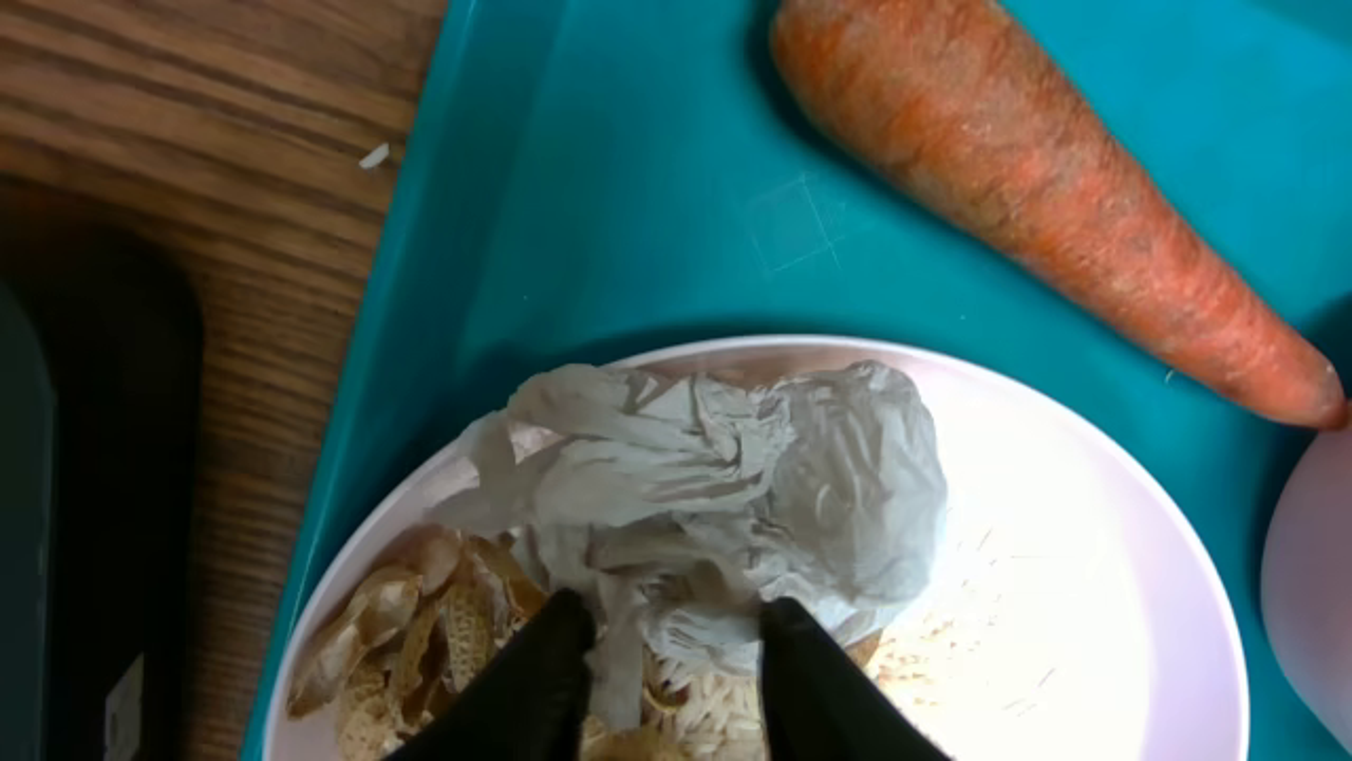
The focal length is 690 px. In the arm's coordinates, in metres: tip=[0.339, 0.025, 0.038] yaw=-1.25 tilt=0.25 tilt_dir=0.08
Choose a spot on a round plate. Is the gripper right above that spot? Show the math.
Round plate: pixel (1133, 622)
Spot straight below the gripper: (671, 625)
Gap right in the image: about 0.096 m
Gap up in the image: about -0.022 m
Image right, in the arm's axes = (cos(yaw), sin(yaw)) = (cos(-1.25), sin(-1.25)) = (0.315, -0.949)
Image up, in the arm's axes = (-sin(yaw), cos(yaw)) = (0.949, 0.315)
Move = gap right * image right + gap up * image up = 0.096 * (0.315, -0.949) + (-0.022) * (0.949, 0.315) = (0.009, -0.098) m
Target = tip + move = (0.339, 0.025) + (0.009, -0.098) = (0.348, -0.073) m
Distance to move = sqrt(0.009^2 + (-0.098)^2) = 0.098 m
Lined up (within 0.02 m)? 0.098 >= 0.02, so no
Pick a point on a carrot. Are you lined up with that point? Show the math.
Carrot: pixel (922, 77)
Spot straight below the gripper: (671, 625)
Gap right in the image: about 0.036 m
Gap up in the image: about 0.076 m
Image right, in the arm's axes = (cos(yaw), sin(yaw)) = (cos(-1.25), sin(-1.25)) = (0.315, -0.949)
Image up, in the arm's axes = (-sin(yaw), cos(yaw)) = (0.949, 0.315)
Move = gap right * image right + gap up * image up = 0.036 * (0.315, -0.949) + 0.076 * (0.949, 0.315) = (0.083, -0.010) m
Target = tip + move = (0.339, 0.025) + (0.083, -0.010) = (0.422, 0.015) m
Distance to move = sqrt(0.083^2 + (-0.010)^2) = 0.084 m
Lined up (within 0.02 m)? 0.084 >= 0.02, so no
